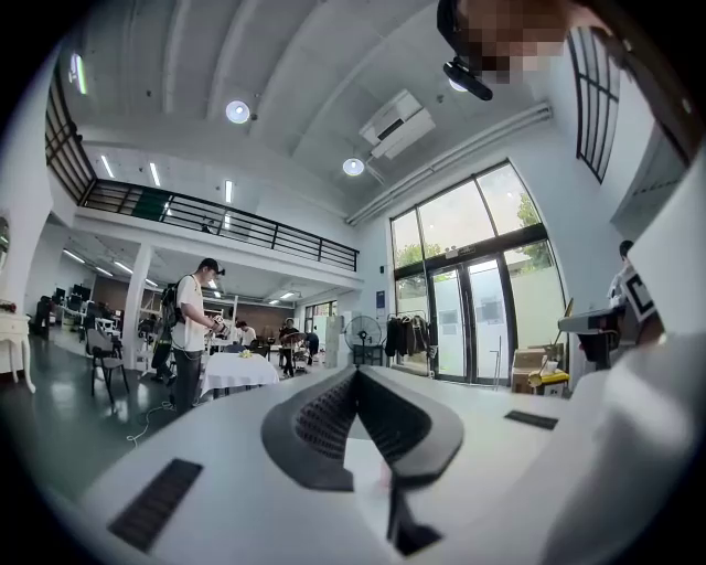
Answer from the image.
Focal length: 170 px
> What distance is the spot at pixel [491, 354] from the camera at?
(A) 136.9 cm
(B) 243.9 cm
(B) 243.9 cm
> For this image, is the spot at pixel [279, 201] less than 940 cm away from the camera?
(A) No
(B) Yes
(B) Yes
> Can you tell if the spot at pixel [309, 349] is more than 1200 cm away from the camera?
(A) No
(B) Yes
(A) No
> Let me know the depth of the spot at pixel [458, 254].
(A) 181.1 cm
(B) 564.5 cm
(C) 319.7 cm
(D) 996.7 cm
(C) 319.7 cm
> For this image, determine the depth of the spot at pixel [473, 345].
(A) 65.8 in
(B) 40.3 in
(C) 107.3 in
(C) 107.3 in
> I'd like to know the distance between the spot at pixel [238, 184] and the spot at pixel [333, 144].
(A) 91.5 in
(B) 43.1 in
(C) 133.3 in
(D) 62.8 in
(C) 133.3 in
